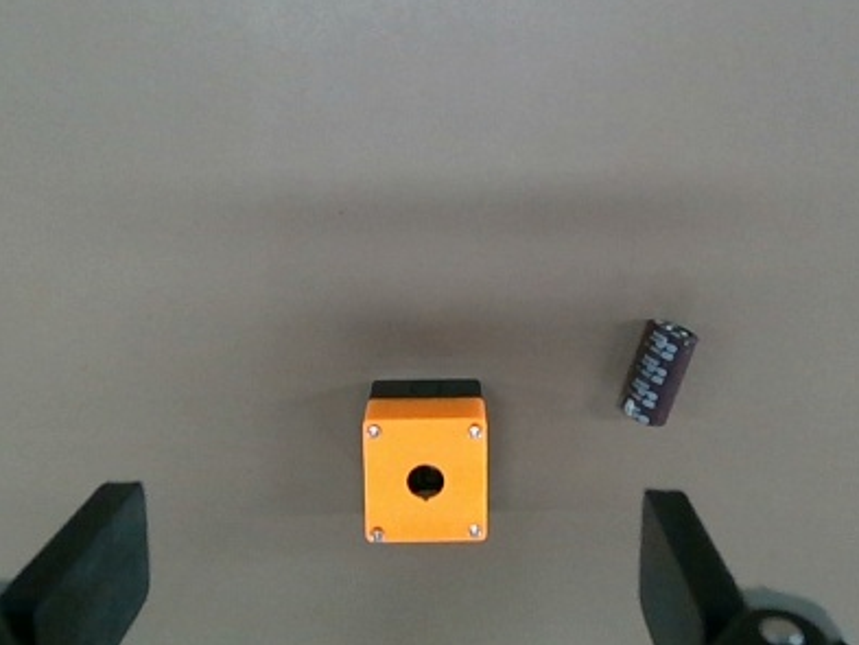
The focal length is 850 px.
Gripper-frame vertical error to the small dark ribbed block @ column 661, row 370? The gripper should go 8.4 cm down.
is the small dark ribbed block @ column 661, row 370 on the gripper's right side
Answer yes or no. Yes.
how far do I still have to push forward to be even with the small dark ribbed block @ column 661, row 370 Looks like 34.7 cm.
